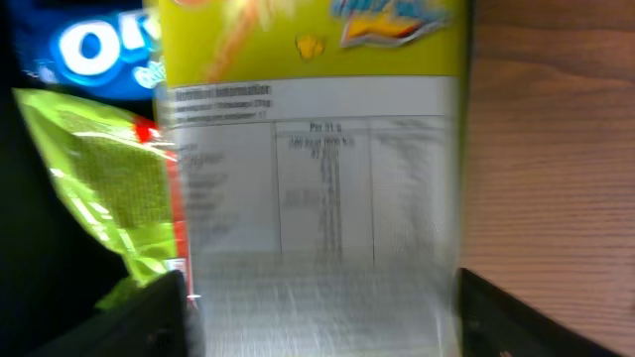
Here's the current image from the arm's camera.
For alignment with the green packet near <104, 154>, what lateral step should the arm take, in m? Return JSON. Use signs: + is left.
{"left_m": 0.095}
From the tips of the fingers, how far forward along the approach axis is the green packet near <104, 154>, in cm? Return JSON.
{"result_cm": 6.3}
